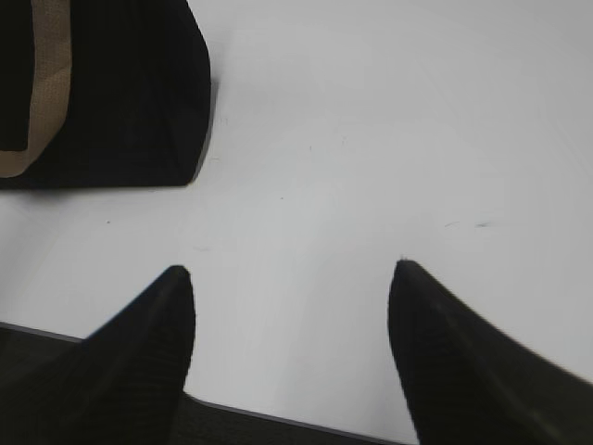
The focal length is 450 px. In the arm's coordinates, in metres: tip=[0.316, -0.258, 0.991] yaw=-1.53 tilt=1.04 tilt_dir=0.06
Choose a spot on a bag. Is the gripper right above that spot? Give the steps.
Bag: pixel (112, 93)
Where the gripper would land: (299, 440)
Error right in the picture ≈ -0.136 m
Error up in the picture ≈ 0.224 m
Picture right, in the arm's axes = (cos(yaw), sin(yaw)) = (cos(-1.53), sin(-1.53)) = (0.041, -0.999)
Picture up, in the arm's axes = (-sin(yaw), cos(yaw)) = (0.999, 0.041)
Move = error right × picture right + error up × picture up = -0.136 × (0.041, -0.999) + 0.224 × (0.999, 0.041) = (0.218, 0.145) m
Goal = tip + move = (0.316, -0.258) + (0.218, 0.145) = (0.534, -0.113) m
Length of the move = √(0.218² + 0.145²) = 0.262 m
Lined up (within 0.02 m)? 0.262 ≥ 0.02, so no
